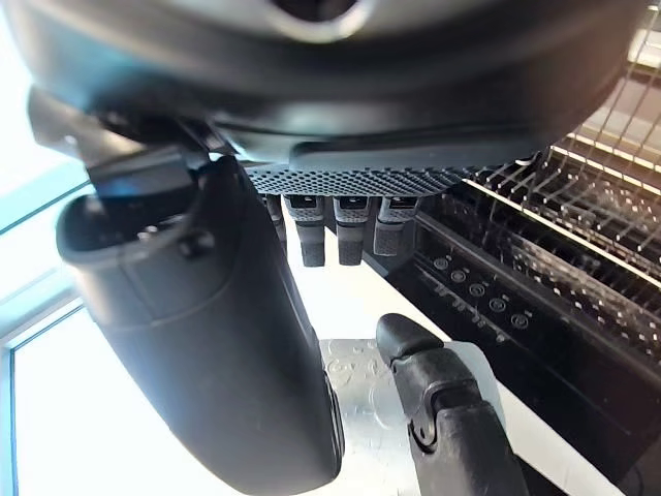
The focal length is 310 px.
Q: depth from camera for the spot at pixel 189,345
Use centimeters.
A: ~5.6 centimeters
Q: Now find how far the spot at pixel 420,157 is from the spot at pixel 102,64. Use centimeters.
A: ~5.1 centimeters
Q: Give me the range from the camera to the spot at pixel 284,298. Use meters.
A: ~0.068 meters
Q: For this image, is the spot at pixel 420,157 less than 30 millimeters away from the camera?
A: no
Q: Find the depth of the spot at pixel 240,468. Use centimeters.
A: ~7.3 centimeters
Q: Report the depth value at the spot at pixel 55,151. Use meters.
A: ~0.048 meters
